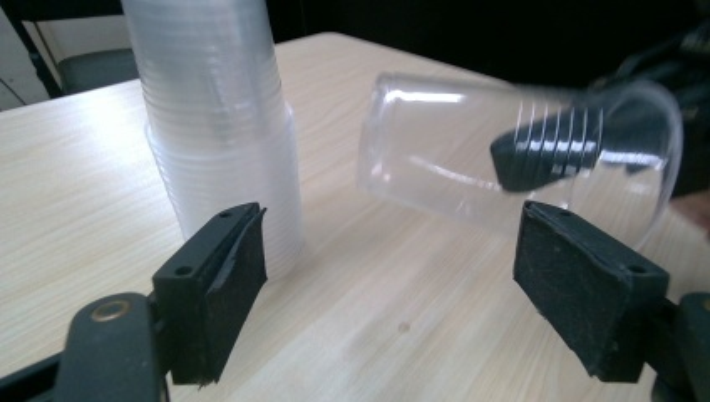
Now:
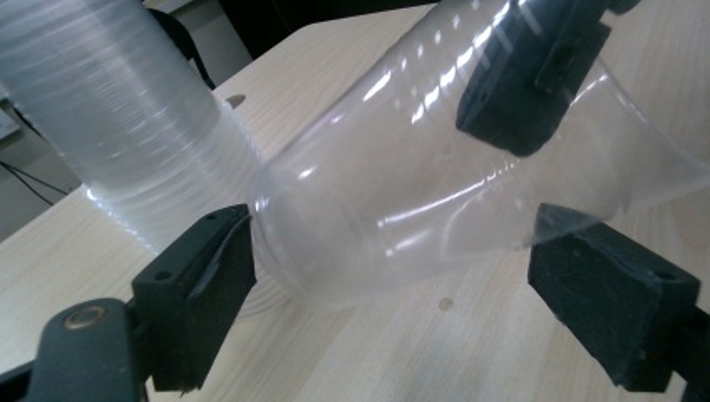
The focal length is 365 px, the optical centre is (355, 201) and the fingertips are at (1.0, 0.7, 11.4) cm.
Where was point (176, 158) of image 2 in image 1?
[238, 143]
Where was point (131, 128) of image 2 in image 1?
[216, 107]
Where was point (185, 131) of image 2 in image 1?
[254, 125]
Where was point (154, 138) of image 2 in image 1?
[229, 122]
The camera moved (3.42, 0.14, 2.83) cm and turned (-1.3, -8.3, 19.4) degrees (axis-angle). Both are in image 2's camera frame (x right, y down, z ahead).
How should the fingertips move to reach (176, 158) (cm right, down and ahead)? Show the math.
In image 1: (238, 143)
Lens distortion: small
Corrected for the turn = (238, 143) rotated by (1.3, 8.3, -19.4) degrees = (280, 169)
Shift in x = 280 - 176 = 104 px
Pixels from centre = 280 - 355 = -75 px
Depth = (focal length · move right - pixels from centre · move ahead) / shift = (365 · 3.42 - (-75) · 2.83) / 104 = (1248.3 - (-212.25)) / 104 = 1460.55 / 104 = 14.0 cm
Right of the camera = (x - centre x) · depth / focal length = (176 - 355) · 14.0 / 365 = -6.9 cm
Down from the camera = (y - centre y) · depth / focal length = (158 - 201) · 14.0 / 365 = -1.6 cm
Offset = (right, down, depth) - fingertips = (-6.9, -1.6, 14.0) - (1.0, 0.7, 11.4) = (-7.9, -2.3, 2.6) cm
Would the fingertips close on that exact spot? no
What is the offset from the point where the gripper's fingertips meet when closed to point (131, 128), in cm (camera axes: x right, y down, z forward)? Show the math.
In image 1: (216, 107)
Lens distortion: small
Corrected for the turn = (216, 107) rotated by (1.3, 8.3, -19.4) degrees = (249, 144)
Shift in x = 249 - 131 = 118 px
Pixels from centre = 249 - 355 = -106 px
Depth = (focal length · move right - pixels from centre · move ahead) / shift = (365 · 3.42 - (-106) · 2.83) / 118 = (1248.3 - (-299.98)) / 118 = 1548.28 / 118 = 13.1 cm
Right of the camera = (x - centre x) · depth / focal length = (131 - 355) · 13.1 / 365 = -8.0 cm
Down from the camera = (y - centre y) · depth / focal length = (128 - 201) · 13.1 / 365 = -2.6 cm
Offset = (right, down, depth) - fingertips = (-8.0, -2.6, 13.1) - (1.0, 0.7, 11.4) = (-9.0, -3.3, 1.7) cm
Would the fingertips close on that exact spot? no
